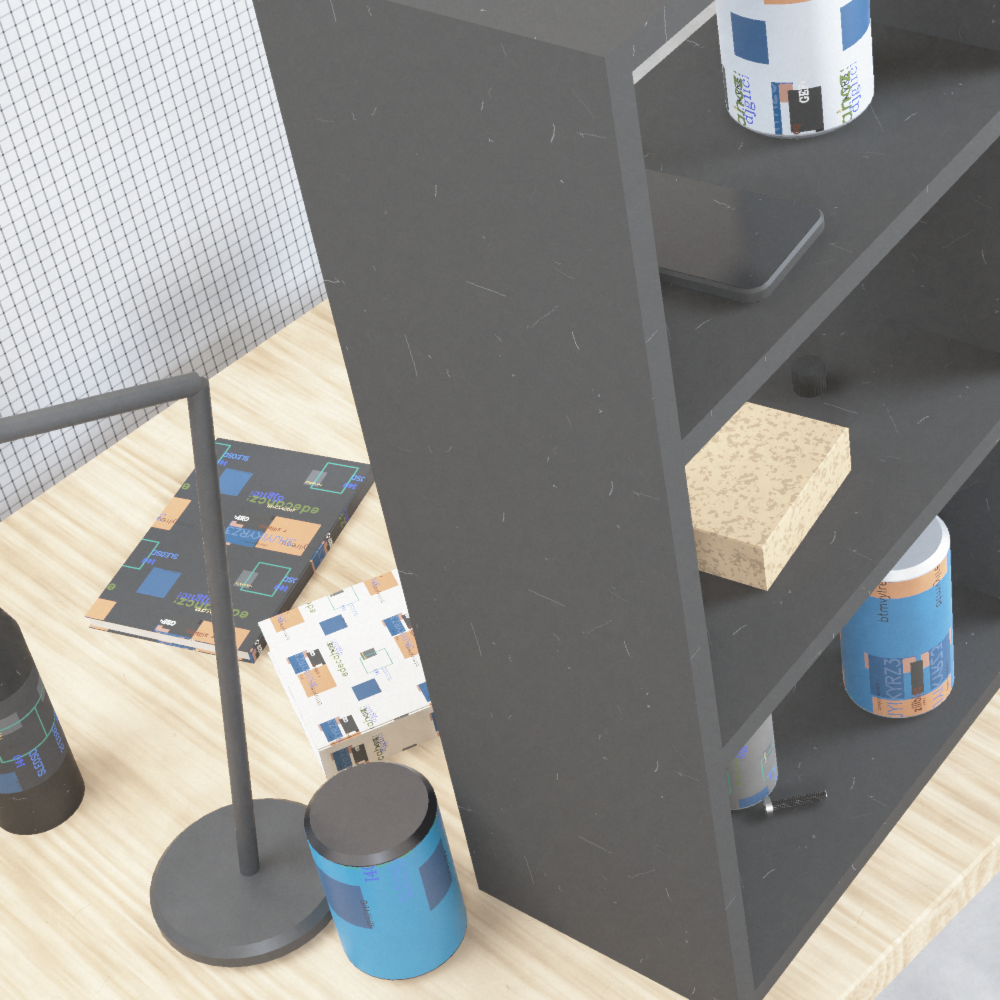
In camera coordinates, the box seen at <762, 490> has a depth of 1.18 m.
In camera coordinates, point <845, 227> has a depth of 1.06 m.
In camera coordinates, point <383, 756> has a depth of 1.41 m.
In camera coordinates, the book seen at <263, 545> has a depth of 1.56 m.
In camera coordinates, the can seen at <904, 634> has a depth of 1.30 m.
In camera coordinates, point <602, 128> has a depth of 0.85 m.
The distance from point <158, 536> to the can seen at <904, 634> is 0.55 m.
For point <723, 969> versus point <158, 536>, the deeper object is point <158, 536>.
